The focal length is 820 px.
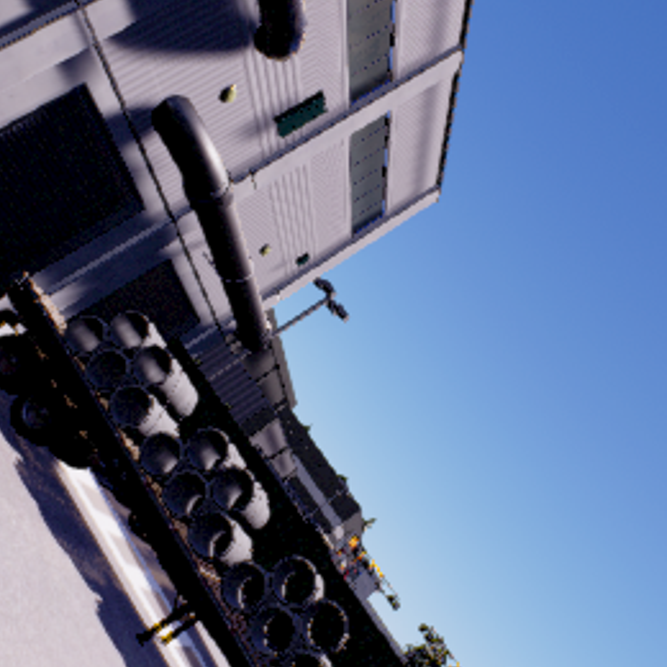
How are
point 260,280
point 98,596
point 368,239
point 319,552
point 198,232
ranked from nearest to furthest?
point 98,596, point 319,552, point 198,232, point 260,280, point 368,239

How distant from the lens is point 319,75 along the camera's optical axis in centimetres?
2113

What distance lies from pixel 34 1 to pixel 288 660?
1224 cm

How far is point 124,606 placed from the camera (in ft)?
49.6

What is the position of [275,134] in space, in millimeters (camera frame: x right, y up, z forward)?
(-1547, 5468, 22119)

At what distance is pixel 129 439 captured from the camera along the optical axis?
16346 mm

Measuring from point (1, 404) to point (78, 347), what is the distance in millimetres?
1837

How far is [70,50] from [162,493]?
27.6 feet

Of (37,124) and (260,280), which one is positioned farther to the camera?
(260,280)

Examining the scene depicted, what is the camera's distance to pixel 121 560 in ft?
57.4

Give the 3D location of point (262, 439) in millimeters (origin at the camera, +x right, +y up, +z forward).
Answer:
(-4470, -6659, 53274)

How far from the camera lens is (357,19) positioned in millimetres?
20387

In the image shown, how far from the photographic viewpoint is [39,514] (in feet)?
44.4

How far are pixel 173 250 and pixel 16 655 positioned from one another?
15.9 metres

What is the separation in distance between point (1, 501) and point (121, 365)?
5.20 metres

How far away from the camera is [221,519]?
50.9 ft

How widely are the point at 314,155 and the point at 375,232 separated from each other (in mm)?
7798

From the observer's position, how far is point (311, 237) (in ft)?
93.9

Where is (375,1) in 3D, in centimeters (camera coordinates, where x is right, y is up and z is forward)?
(108, 840, 2021)

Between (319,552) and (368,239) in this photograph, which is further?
(368,239)

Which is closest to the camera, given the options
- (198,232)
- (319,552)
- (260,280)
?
(319,552)

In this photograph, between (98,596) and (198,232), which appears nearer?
(98,596)

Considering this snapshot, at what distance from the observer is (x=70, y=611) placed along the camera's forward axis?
1184 centimetres
